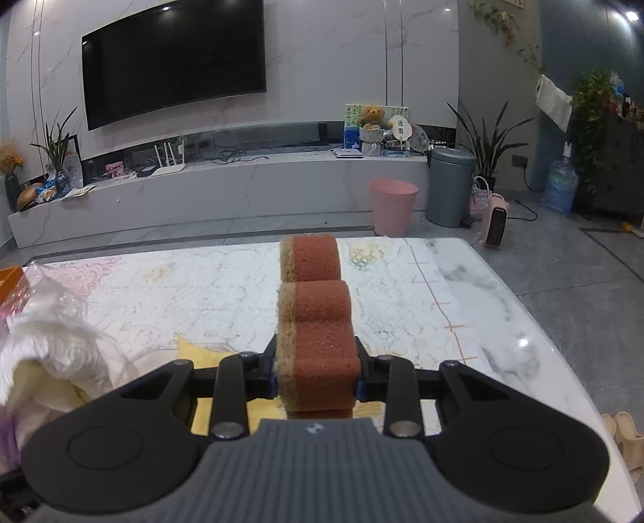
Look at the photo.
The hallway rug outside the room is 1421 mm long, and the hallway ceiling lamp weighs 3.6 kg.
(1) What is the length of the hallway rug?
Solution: 1421 mm
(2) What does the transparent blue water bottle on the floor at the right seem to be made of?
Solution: Clear plastic
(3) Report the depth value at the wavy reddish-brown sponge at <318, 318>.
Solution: roughly 11.2 cm
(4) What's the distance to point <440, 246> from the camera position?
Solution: roughly 48.3 cm
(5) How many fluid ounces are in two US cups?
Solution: 16 fluid ounces
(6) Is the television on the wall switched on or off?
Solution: Off
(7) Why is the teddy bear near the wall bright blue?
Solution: It isn't blue; it's orange-brown.
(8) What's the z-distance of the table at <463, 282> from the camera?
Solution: roughly 39.3 cm
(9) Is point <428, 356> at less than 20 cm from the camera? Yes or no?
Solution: no
